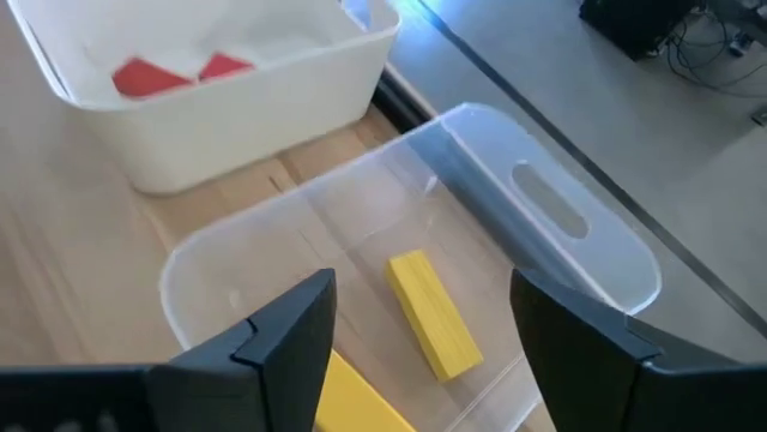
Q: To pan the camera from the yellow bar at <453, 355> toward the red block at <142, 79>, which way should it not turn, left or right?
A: right
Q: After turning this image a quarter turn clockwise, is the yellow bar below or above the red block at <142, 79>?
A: below
